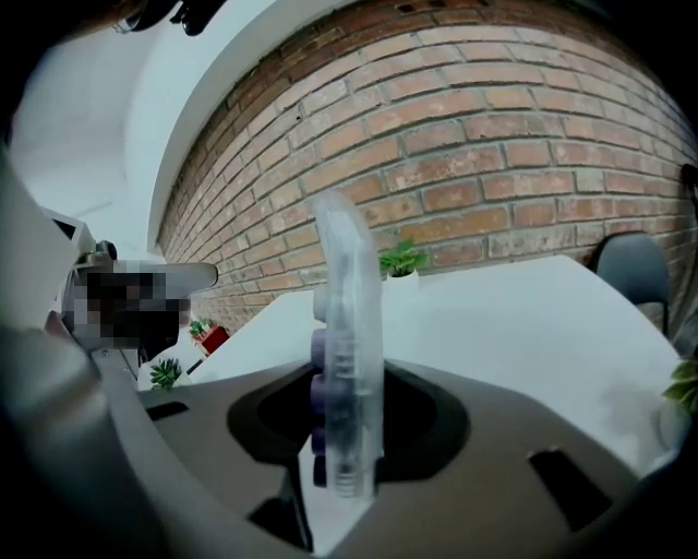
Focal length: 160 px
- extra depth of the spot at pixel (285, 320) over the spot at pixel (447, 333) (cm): 17.2
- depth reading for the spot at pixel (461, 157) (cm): 22.2
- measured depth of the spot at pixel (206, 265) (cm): 12.9
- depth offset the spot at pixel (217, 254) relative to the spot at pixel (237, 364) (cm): 35.3
